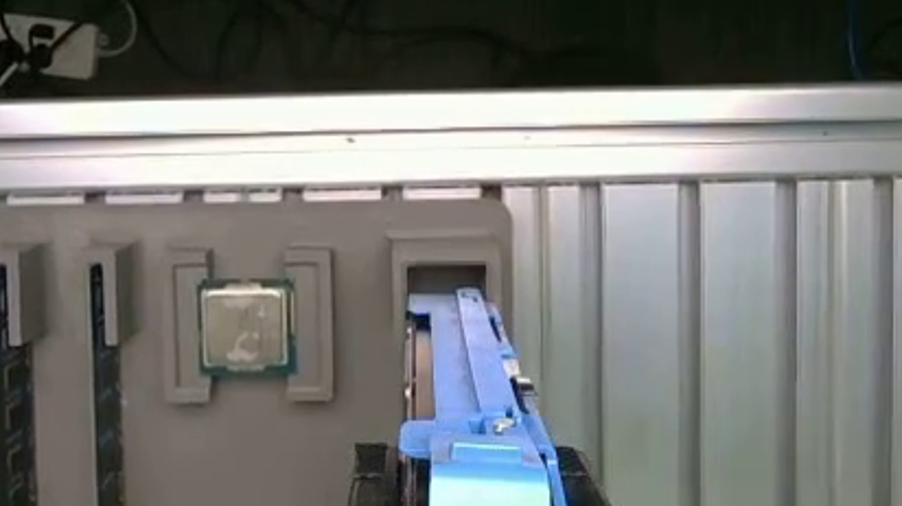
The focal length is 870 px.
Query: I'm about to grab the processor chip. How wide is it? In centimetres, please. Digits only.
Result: 3.5
